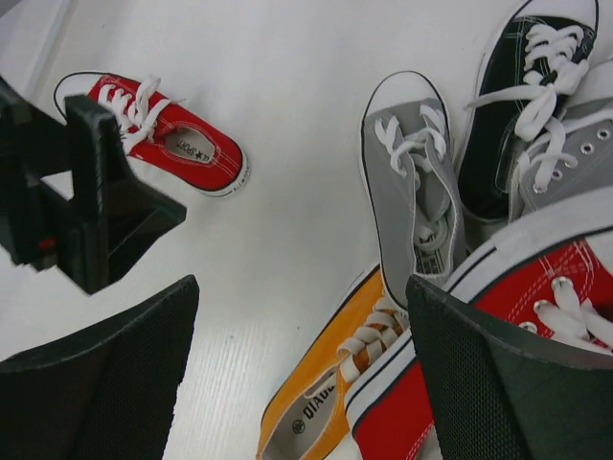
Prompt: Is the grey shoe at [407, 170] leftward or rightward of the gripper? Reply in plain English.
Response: The lateral correction needed for the grey shoe at [407, 170] is to the right.

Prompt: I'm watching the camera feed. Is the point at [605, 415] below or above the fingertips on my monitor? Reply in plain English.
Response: In the image, the point at [605, 415] is below the fingertips.

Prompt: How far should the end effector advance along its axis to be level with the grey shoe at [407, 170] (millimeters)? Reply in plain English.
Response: Counting only the direction the gripper points, the grey shoe at [407, 170] is ahead of the jaw tips by 144 mm.

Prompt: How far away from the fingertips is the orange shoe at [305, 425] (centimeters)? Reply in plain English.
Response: The gap between the jaw tips and the orange shoe at [305, 425] is about 23.0 cm.

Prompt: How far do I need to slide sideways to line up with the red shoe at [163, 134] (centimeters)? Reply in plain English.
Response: For the fingers to line up with the red shoe at [163, 134], the hand should shift 14.5 cm left.

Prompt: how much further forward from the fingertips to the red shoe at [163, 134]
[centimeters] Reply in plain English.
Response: Looking down the gripper's axis, the fingertips are behind the red shoe at [163, 134] by 25.1 cm.

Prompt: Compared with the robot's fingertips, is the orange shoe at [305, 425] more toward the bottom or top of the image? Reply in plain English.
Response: The orange shoe at [305, 425] is closer to the bottom edge than the robot's fingertips.

